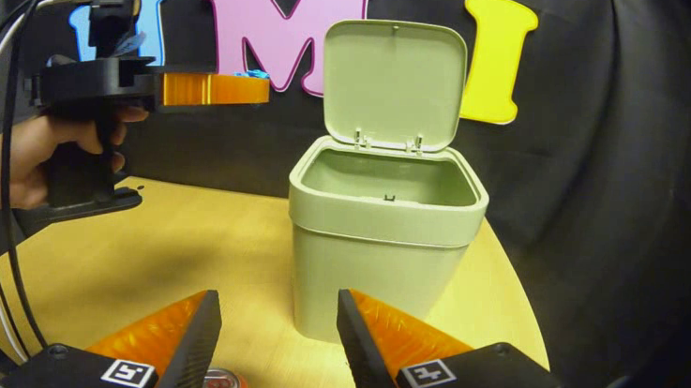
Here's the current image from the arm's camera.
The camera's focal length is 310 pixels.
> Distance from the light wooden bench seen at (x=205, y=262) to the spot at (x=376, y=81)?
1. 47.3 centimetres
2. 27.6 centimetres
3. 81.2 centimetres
1. 47.3 centimetres
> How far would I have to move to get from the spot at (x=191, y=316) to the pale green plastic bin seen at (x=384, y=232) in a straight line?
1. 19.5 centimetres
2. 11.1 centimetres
1. 19.5 centimetres
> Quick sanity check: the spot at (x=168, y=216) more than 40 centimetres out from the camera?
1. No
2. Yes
2. Yes
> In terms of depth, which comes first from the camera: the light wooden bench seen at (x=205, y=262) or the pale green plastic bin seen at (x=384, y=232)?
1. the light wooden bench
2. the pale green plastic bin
2. the pale green plastic bin
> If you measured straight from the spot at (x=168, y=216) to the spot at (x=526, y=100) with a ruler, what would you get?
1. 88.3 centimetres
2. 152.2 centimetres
1. 88.3 centimetres
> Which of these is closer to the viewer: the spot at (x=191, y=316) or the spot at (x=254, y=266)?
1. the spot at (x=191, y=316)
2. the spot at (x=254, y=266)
1. the spot at (x=191, y=316)
